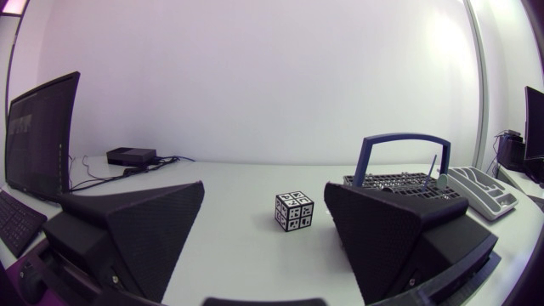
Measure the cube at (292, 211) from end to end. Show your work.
Actual size ≈ 8.2 cm
Edge pixels: (274, 211), (313, 211)
Apparent size = 313 - 274 = 39 px
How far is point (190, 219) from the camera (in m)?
0.09
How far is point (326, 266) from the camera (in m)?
0.26
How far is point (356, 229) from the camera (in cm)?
7.0
